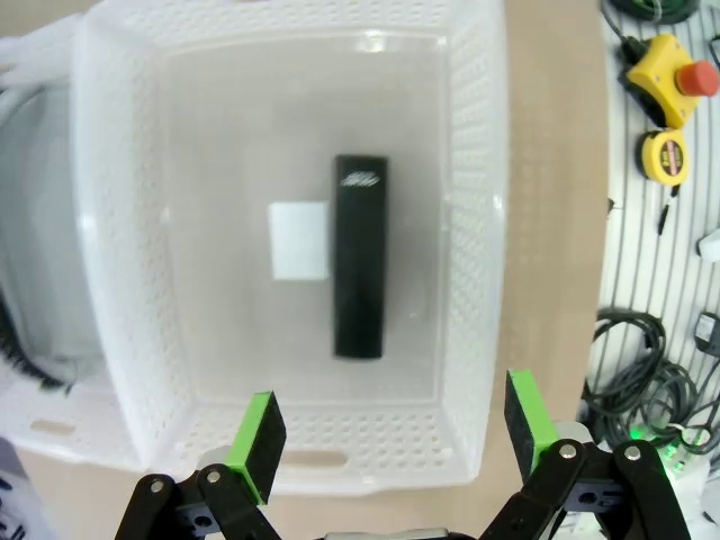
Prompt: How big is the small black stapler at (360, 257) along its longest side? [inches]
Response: 4.3 inches.

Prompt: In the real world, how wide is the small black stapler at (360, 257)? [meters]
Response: 0.029 meters.

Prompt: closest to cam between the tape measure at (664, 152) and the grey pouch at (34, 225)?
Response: The grey pouch.

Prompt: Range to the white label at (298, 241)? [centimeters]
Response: 25.8 centimeters.

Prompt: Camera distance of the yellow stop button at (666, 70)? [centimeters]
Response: 29.3 centimeters.

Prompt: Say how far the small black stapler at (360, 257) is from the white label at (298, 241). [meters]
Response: 0.060 meters.

